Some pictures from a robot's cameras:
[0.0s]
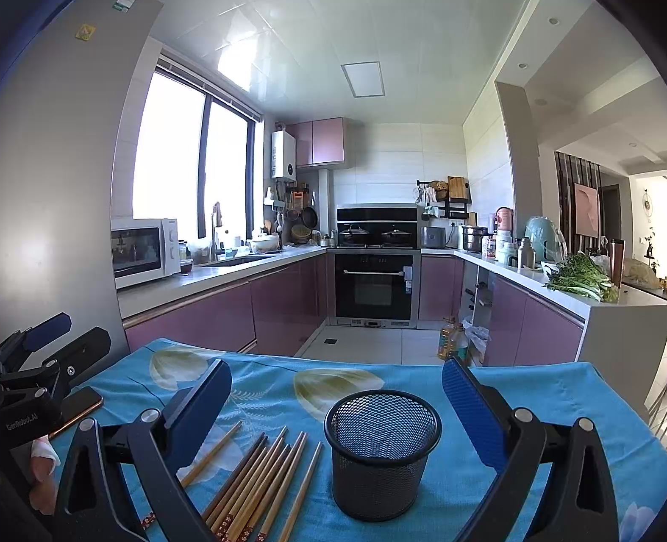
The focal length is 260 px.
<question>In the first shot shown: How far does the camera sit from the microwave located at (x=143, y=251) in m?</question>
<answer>0.81 m</answer>
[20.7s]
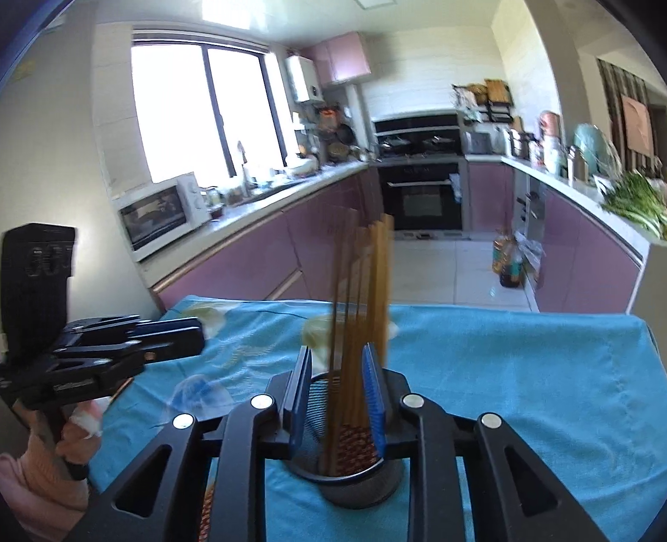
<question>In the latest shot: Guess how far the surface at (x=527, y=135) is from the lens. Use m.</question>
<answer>1.30 m</answer>
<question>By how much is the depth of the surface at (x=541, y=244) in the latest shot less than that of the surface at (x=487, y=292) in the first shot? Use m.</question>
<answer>0.43 m</answer>
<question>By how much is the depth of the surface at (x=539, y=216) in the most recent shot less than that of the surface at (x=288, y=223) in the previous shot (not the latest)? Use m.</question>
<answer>1.67 m</answer>
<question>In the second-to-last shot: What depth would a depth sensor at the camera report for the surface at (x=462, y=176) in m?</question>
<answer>2.60 m</answer>
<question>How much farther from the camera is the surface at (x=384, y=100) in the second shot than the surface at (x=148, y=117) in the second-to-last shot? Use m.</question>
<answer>1.22 m</answer>
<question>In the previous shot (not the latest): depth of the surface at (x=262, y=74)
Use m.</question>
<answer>1.62 m</answer>
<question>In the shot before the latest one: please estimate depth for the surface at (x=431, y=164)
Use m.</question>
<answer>2.68 m</answer>
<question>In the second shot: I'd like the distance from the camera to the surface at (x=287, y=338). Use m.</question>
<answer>0.37 m</answer>
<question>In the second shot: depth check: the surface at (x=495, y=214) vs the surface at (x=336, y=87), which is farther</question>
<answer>the surface at (x=336, y=87)</answer>
